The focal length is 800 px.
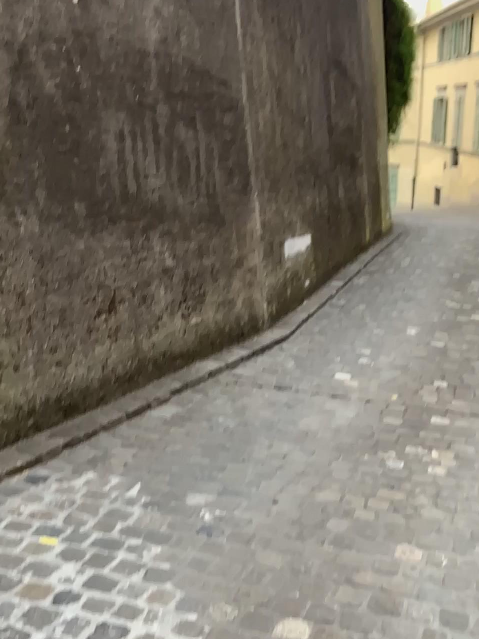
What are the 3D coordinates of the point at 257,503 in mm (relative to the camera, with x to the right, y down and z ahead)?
(66, 658, 2862)

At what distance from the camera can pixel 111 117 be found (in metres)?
3.82

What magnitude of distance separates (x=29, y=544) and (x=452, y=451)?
1.78 meters

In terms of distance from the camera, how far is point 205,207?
4.62 metres

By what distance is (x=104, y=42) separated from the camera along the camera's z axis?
375 centimetres

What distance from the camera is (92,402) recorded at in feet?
12.3

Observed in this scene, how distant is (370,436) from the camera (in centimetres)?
353

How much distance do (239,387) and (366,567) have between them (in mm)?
1823

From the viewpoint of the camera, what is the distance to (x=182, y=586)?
2325 millimetres

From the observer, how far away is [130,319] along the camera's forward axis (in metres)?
3.98

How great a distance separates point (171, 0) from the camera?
4255mm

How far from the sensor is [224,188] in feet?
15.8

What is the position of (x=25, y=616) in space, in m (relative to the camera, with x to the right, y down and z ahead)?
(-0.57, 0.79, 2.17)

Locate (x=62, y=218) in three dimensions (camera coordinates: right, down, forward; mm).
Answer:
(-761, -436, 3527)

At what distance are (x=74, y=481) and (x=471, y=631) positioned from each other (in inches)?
60.6
